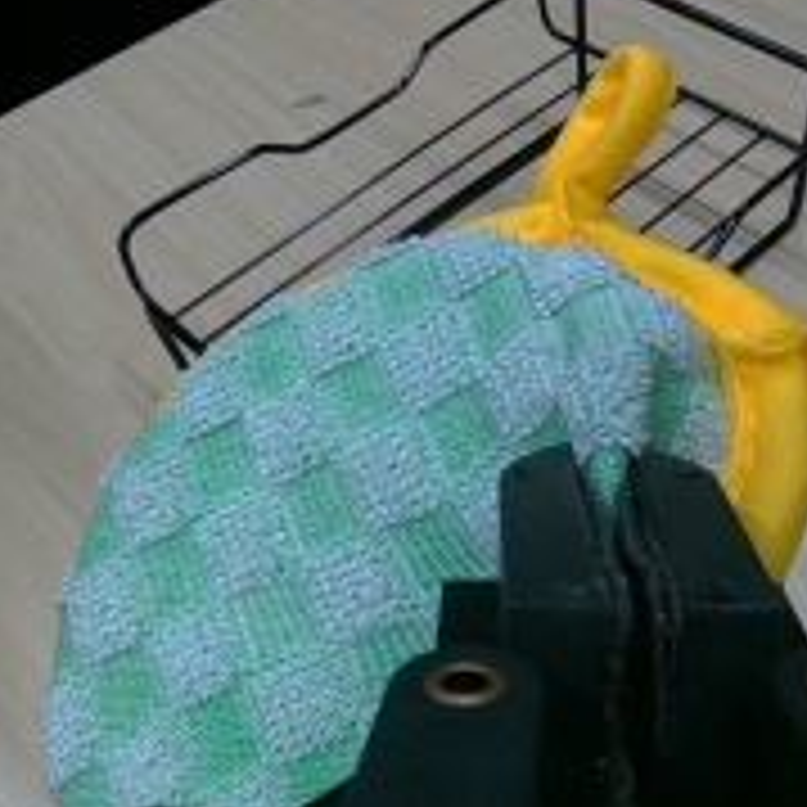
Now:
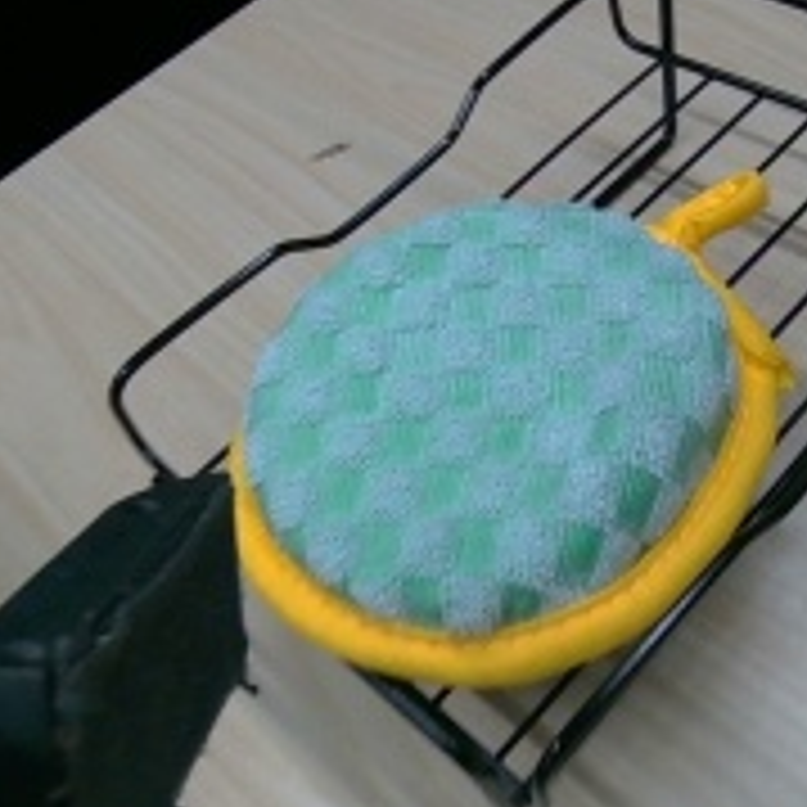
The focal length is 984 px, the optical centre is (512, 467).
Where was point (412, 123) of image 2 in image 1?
[379, 86]
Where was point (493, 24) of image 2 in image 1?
[455, 16]
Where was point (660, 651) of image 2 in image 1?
hidden
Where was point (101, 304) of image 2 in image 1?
[107, 201]
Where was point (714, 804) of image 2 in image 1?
hidden
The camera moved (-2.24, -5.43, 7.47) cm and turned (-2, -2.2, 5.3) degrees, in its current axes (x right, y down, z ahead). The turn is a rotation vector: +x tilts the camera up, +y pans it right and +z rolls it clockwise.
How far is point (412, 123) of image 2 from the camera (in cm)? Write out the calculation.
Match in image 1: (379, 86)
Lens distortion: small
Without the rotation = (379, 86) rotated by (2, 2.2, -5.3) degrees = (379, 60)
Parallax in y = 60 - 123 = -63 px
Pixels from centre = 60 - 467 = -407 px
Depth = (focal length · move down - pixels from centre · move ahead) / parallax = (984 · (-5.43) - (-407) · 7.47) / (-63) = (-5343.12 - (-3040.29)) / (-63) = -2302.83 / (-63) = 36.6 cm
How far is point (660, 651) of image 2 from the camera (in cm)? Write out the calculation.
Match in image 1: hidden, so can't triangulate
Depth by eye ≈ 23.3 cm
